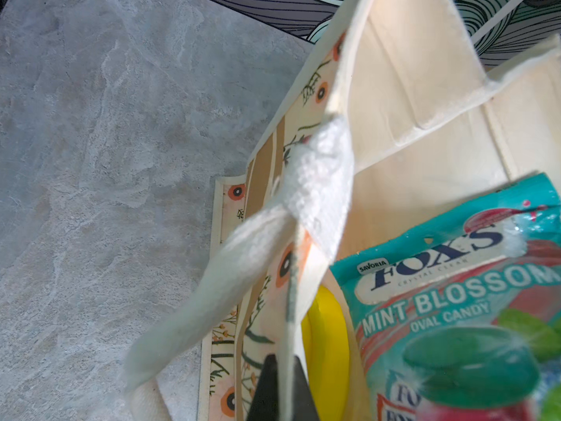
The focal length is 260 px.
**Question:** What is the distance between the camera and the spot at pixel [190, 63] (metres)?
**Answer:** Depth: 0.390 metres.

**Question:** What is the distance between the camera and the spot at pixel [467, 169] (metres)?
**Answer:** Depth: 0.136 metres.

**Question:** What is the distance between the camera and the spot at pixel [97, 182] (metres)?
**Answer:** Depth: 0.302 metres.

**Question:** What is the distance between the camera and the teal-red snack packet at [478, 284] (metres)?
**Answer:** Depth: 0.113 metres.

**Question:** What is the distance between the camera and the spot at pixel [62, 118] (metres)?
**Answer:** Depth: 0.308 metres.

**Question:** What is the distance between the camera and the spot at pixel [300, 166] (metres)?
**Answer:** Depth: 0.065 metres.

